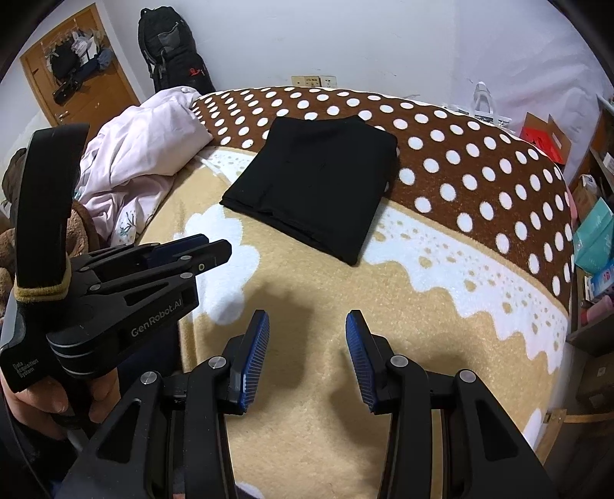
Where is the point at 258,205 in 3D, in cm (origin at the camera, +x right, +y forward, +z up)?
(-6.0, 30.4, 6.9)

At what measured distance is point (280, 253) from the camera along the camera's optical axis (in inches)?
11.57

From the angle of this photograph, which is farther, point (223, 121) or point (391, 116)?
point (223, 121)

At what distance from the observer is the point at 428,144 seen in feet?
0.993

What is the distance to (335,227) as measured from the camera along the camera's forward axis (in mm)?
264

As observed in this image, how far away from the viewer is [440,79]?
0.637 meters

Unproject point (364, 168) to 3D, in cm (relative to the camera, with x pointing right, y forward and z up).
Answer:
(7.7, 28.2, 11.4)

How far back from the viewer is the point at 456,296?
22.3cm

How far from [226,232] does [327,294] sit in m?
0.175

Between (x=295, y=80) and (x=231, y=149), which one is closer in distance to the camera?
(x=231, y=149)

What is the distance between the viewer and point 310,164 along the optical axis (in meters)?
0.312

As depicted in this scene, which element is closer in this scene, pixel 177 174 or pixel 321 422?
pixel 321 422

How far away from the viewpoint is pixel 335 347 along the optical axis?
225 mm

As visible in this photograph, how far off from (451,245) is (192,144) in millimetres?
477

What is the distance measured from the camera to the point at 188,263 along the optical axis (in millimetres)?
129

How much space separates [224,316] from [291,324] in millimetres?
82

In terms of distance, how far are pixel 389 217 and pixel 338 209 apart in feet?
0.224
